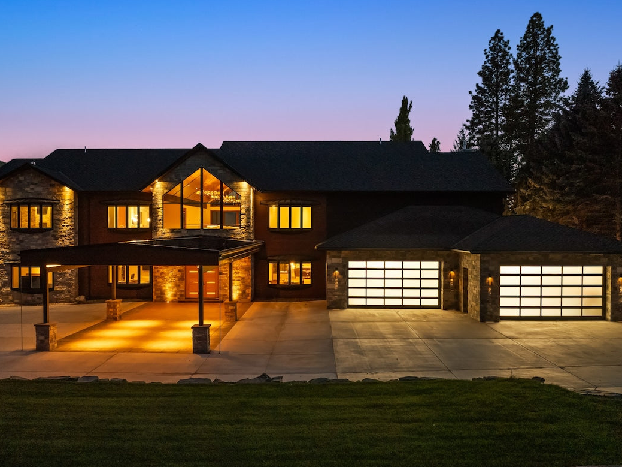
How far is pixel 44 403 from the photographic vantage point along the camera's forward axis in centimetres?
776

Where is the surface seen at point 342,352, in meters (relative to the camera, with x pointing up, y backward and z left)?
(-3.61, -13.11, -0.96)

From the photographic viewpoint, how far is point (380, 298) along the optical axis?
2099 cm

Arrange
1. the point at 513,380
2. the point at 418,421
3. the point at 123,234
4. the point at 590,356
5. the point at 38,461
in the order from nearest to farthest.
the point at 38,461 → the point at 418,421 → the point at 513,380 → the point at 590,356 → the point at 123,234

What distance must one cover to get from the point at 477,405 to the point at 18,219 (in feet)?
80.2

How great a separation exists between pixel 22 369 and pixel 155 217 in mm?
12206

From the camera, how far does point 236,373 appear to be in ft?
36.2

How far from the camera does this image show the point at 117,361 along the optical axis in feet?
39.5

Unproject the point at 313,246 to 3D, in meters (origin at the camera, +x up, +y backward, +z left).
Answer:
(-0.70, -24.01, -0.16)

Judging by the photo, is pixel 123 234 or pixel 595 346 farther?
pixel 123 234

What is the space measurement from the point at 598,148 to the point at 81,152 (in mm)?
33981

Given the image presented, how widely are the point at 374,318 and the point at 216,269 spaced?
9171 mm

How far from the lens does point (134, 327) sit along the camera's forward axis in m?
16.8

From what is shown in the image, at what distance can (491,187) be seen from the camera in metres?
23.9

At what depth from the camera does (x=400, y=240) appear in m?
21.0

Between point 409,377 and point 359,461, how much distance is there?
476 centimetres

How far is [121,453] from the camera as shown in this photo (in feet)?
18.8

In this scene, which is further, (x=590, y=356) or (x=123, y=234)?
(x=123, y=234)

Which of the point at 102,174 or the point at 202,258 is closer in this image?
the point at 202,258

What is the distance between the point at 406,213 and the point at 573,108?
2013 cm

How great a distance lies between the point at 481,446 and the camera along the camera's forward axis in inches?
235

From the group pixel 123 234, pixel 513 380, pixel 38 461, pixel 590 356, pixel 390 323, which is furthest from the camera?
pixel 123 234

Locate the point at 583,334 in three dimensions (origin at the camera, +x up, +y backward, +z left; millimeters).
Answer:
(-3631, -15743, -9838)
